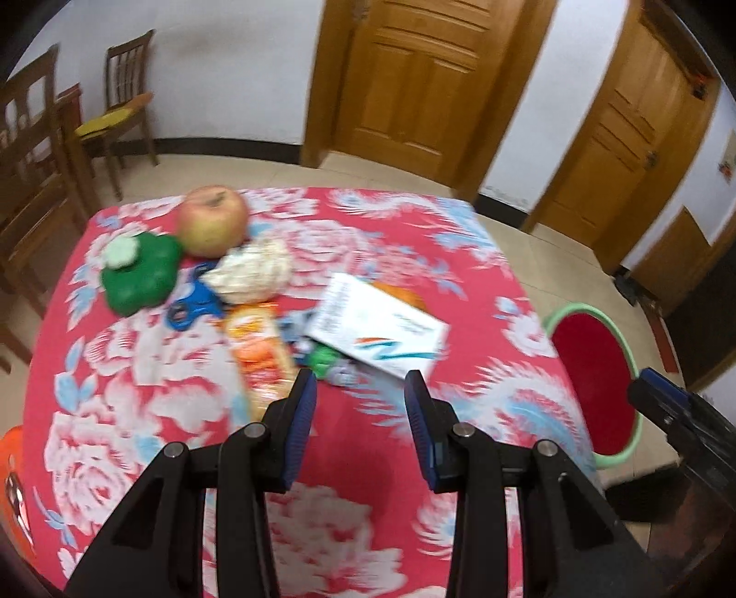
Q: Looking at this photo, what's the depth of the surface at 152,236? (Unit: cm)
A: approx. 22 centimeters
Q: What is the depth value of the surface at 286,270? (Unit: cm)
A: approx. 23 centimeters
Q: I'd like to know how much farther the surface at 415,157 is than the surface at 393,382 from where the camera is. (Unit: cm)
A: approx. 129 centimeters
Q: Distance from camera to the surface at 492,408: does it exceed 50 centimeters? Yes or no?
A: no
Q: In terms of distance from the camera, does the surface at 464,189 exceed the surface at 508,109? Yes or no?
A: yes
